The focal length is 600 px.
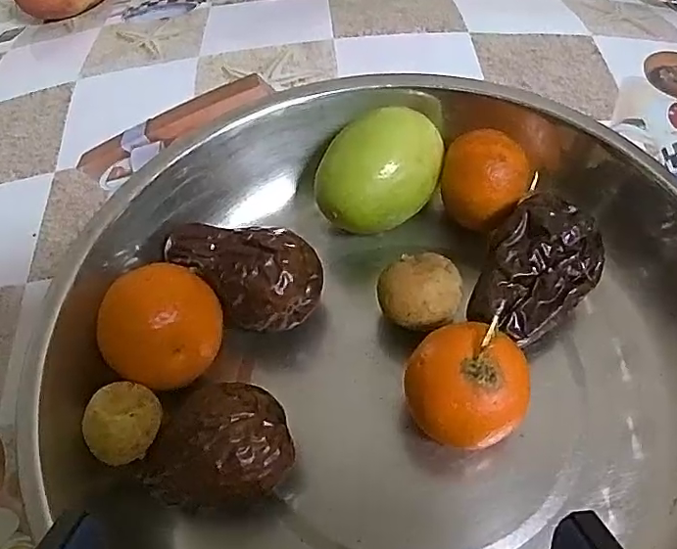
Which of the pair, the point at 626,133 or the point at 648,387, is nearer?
the point at 648,387

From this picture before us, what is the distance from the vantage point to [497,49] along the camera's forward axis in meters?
0.274

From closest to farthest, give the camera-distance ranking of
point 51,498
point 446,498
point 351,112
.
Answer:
point 51,498 → point 446,498 → point 351,112

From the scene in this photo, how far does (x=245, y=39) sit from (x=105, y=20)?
0.110 metres

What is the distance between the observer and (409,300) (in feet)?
0.597

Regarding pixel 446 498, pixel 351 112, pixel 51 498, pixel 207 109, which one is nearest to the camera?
pixel 51 498

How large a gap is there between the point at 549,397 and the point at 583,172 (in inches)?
3.40

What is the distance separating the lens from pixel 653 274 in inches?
7.67

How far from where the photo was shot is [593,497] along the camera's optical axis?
16.2 centimetres

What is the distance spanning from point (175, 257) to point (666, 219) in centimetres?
17.0

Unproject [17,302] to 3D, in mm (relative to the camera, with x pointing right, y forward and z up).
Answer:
(-128, 216, -8)

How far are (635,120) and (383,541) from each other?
0.702ft

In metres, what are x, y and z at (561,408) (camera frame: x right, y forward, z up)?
(0.072, 0.180, -0.041)

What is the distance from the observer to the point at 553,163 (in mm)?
216

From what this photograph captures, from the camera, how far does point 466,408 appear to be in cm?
15.3

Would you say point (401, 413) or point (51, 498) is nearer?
point (51, 498)

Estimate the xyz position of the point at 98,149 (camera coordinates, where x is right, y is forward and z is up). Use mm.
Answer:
(-110, 259, 60)

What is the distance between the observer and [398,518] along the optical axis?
0.164 meters

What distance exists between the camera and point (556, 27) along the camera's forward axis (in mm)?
284

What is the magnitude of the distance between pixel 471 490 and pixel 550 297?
0.065m

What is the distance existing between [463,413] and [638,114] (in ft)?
0.603

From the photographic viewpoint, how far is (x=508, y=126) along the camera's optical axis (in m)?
0.219

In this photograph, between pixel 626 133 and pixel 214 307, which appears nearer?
pixel 214 307
